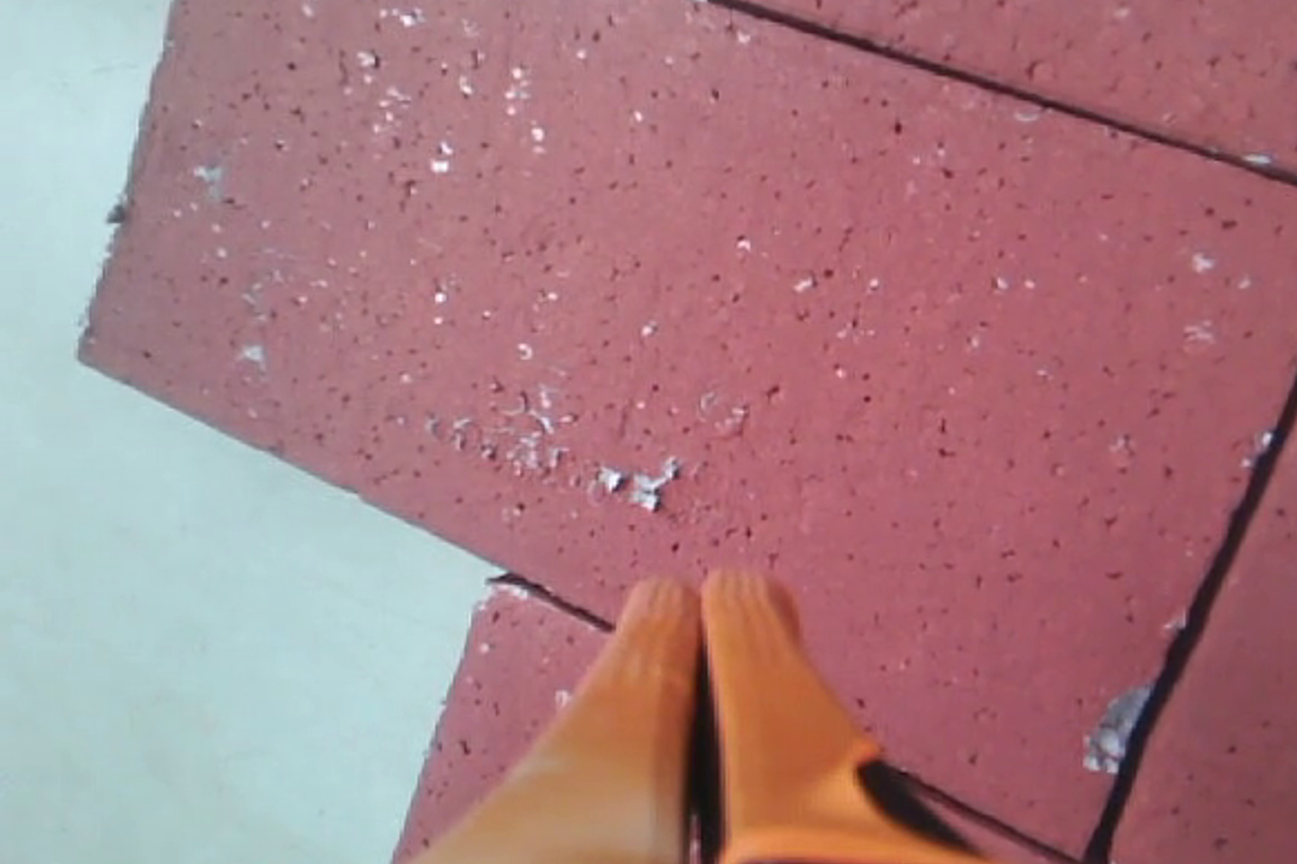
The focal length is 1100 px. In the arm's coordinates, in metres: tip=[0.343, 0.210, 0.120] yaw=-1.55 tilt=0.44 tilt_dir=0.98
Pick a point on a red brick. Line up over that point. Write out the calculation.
Red brick: pixel (1278, 816)
Where the gripper would land: (871, 498)
Gap right in the picture ≈ 0.068 m
Gap up in the picture ≈ -0.045 m
Picture right, in the arm's axes = (cos(yaw), sin(yaw)) = (cos(-1.55), sin(-1.55)) = (0.021, -1.000)
Picture up, in the arm's axes = (-sin(yaw), cos(yaw)) = (1.000, 0.021)
Move = gap right × picture right + gap up × picture up = 0.068 × (0.021, -1.000) + (-0.045) × (1.000, 0.021) = (-0.044, -0.069) m
Goal = tip + move = (0.343, 0.210) + (-0.044, -0.069) = (0.299, 0.141) m
Distance to move = √((-0.044)² + (-0.069)²) = 0.082 m
Lined up to begin with (within 0.02 m)? 0.082 ≥ 0.02, so no
